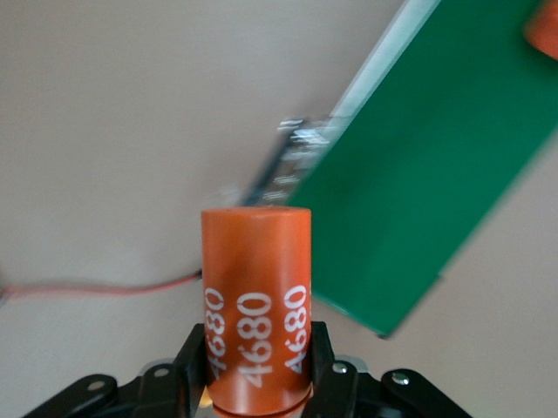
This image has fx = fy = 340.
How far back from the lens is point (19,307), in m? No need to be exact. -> 0.34 m
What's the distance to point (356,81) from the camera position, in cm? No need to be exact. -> 30 cm
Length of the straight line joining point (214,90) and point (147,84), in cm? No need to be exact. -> 6 cm
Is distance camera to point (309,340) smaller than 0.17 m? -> Yes
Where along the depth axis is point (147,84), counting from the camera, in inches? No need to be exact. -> 11 in
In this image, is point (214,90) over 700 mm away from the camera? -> No
